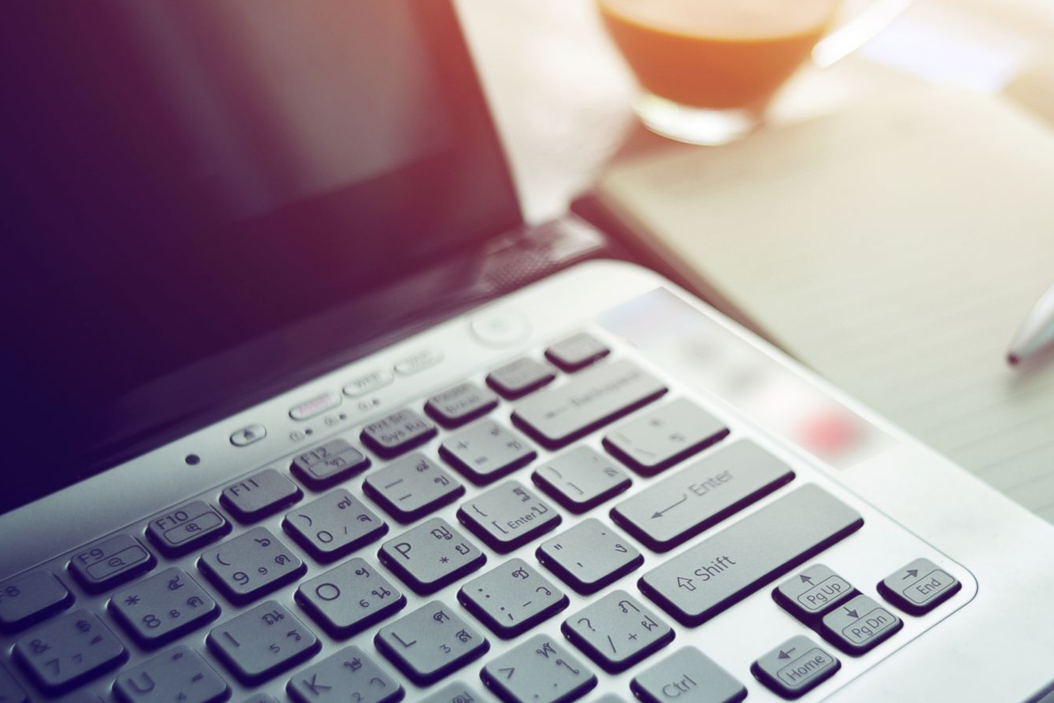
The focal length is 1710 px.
If I'm looking through this camera, how far away is the enter key at (x=701, y=494)?
A: 3471 millimeters B: 720 millimeters C: 328 millimeters D: 1580 millimeters
Answer: C: 328 millimeters
If I'm looking through this camera, how far away is the laptop key at (x=749, y=555)?
A: 174 millimeters B: 315 millimeters
Answer: B: 315 millimeters
If I'm looking through this camera, how far away is the surface at (x=534, y=593)?
A: 306 millimeters B: 543 millimeters C: 173 millimeters
Answer: A: 306 millimeters
If I'm looking through this camera, how far away is the surface at (x=402, y=488)?
A: 325 millimeters B: 693 millimeters
Answer: A: 325 millimeters
If I'm looking through this camera, how far away is the surface at (x=526, y=356)?
A: 359 millimeters B: 787 millimeters
Answer: A: 359 millimeters
If I'm looking through this camera, how far away is the surface at (x=564, y=524)?
A: 489 millimeters B: 323 millimeters
Answer: B: 323 millimeters
Let me check the distance from the enter key at (x=701, y=494) to the laptop key at (x=749, y=555).
A: 51 millimeters B: 30 millimeters C: 18 millimeters D: 85 millimeters
Answer: C: 18 millimeters
How distant is the surface at (x=564, y=524) from the surface at (x=402, y=488)?
A: 21 millimeters B: 32 millimeters
Answer: B: 32 millimeters
